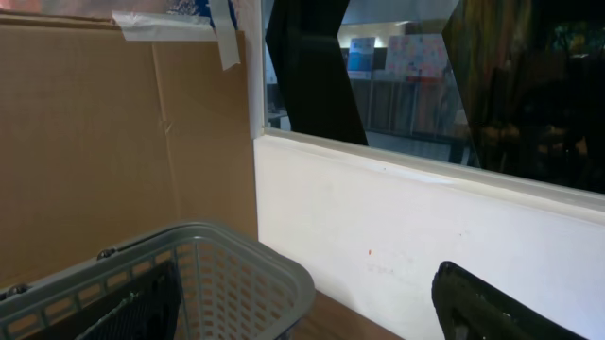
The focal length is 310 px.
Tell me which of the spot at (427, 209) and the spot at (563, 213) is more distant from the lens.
The spot at (427, 209)

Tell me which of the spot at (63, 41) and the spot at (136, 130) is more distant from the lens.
The spot at (136, 130)

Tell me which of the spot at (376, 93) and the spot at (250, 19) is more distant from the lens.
The spot at (250, 19)

